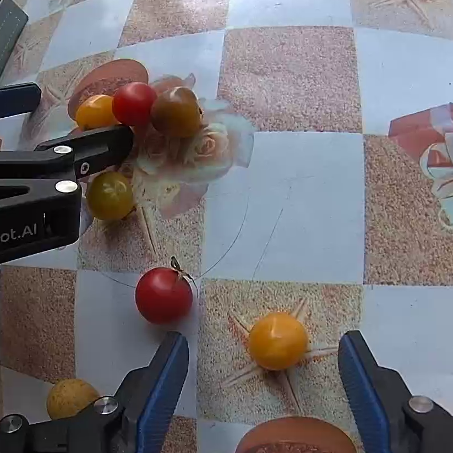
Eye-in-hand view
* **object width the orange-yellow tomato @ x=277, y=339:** 21mm
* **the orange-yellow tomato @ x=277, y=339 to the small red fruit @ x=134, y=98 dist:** 119mm
